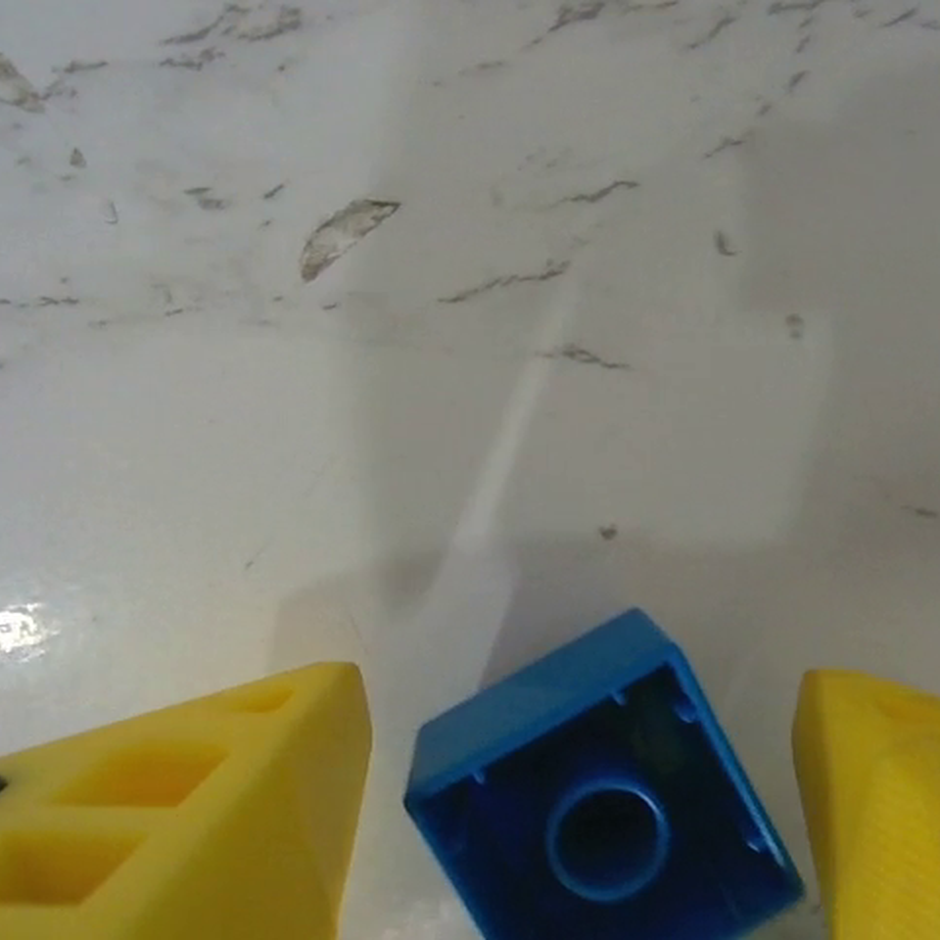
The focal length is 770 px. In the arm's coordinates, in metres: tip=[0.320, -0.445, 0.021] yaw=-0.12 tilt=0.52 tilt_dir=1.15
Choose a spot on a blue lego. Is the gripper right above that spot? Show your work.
Blue lego: pixel (580, 798)
Spot straight below the gripper: (582, 705)
Gap right in the picture ≈ -0.003 m
Gap up in the picture ≈ -0.004 m
Picture right, in the arm's axes = (cos(yaw), sin(yaw)) = (cos(-0.12), sin(-0.12)) = (0.993, -0.120)
Picture up, in the arm's axes = (-sin(yaw), cos(yaw)) = (0.120, 0.993)
Move = gap right × picture right + gap up × picture up = -0.003 × (0.993, -0.120) + (-0.004) × (0.120, 0.993) = (-0.003, -0.004) m
Goal = tip + move = (0.320, -0.445) + (-0.003, -0.004) = (0.317, -0.449) m
Distance to move = √((-0.003)² + (-0.004)²) = 0.005 m
Lined up (within 0.02 m)? 0.005 < 0.02, so yes
